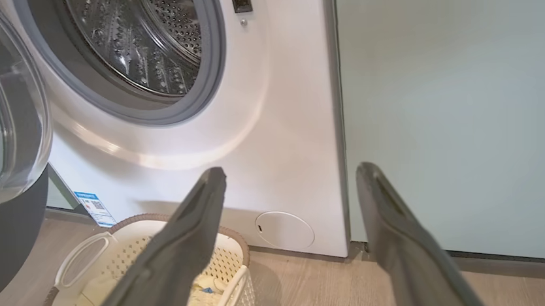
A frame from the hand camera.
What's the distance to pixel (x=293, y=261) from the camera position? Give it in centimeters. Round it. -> 64 cm.
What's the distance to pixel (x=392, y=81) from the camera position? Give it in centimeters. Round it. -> 35 cm.
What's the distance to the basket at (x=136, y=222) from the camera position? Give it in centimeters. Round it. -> 61 cm.
